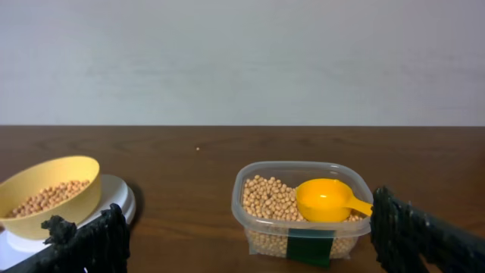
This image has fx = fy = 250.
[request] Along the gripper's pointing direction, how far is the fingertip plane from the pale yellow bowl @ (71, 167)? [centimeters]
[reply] 22.6cm.
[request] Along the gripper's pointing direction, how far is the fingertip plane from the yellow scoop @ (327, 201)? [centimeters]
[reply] 16.5cm.
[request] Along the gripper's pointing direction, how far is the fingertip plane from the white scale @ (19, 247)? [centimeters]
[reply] 12.4cm.
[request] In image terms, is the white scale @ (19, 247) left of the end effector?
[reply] Yes.
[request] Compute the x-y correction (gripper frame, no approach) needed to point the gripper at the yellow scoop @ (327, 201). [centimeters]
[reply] Right by 10.4cm; down by 12.4cm.
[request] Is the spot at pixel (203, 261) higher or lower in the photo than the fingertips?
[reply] Lower.
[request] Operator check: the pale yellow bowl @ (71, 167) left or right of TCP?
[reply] Left.
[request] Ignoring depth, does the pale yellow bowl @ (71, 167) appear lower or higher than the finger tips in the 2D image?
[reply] Higher.
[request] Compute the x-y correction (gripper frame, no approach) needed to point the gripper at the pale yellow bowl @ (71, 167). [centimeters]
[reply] Left by 24.4cm; down by 11.7cm.
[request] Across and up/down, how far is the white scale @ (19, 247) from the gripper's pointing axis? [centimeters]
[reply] Left by 24.9cm; down by 15.8cm.
